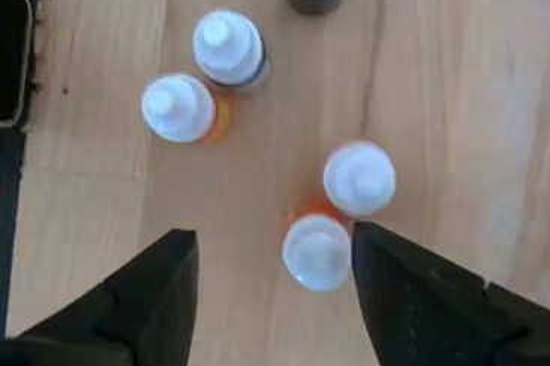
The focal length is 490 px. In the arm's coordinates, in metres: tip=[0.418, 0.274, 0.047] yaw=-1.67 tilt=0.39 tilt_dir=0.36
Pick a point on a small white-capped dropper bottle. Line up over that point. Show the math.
Small white-capped dropper bottle: at (225, 41)
Spot straight below the gripper: (281, 229)
Offset right in the picture ≈ -0.013 m
Offset up in the picture ≈ 0.045 m
Picture right, in the arm's axes = (cos(yaw), sin(yaw)) = (cos(-1.67), sin(-1.67)) = (-0.099, -0.995)
Picture up, in the arm's axes = (-sin(yaw), cos(yaw)) = (0.995, -0.099)
Move = offset right * picture right + offset up * picture up = -0.013 * (-0.099, -0.995) + 0.045 * (0.995, -0.099) = (0.046, 0.008) m
Goal = tip + move = (0.418, 0.274) + (0.046, 0.008) = (0.464, 0.282) m
Length of the move = sqrt(0.046^2 + 0.008^2) = 0.047 m
Lined up to begin with (within 0.02 m)? 0.047 >= 0.02, so no
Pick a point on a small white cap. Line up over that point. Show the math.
Small white cap: at (176, 99)
Spot straight below the gripper: (281, 229)
Offset right in the picture ≈ -0.024 m
Offset up in the picture ≈ 0.032 m
Picture right, in the arm's axes = (cos(yaw), sin(yaw)) = (cos(-1.67), sin(-1.67)) = (-0.099, -0.995)
Picture up, in the arm's axes = (-sin(yaw), cos(yaw)) = (0.995, -0.099)
Move = offset right * picture right + offset up * picture up = -0.024 * (-0.099, -0.995) + 0.032 * (0.995, -0.099) = (0.034, 0.021) m
Goal = tip + move = (0.418, 0.274) + (0.034, 0.021) = (0.452, 0.295) m
Length of the move = sqrt(0.034^2 + 0.021^2) = 0.040 m
Lined up to begin with (within 0.02 m)? 0.040 >= 0.02, so no
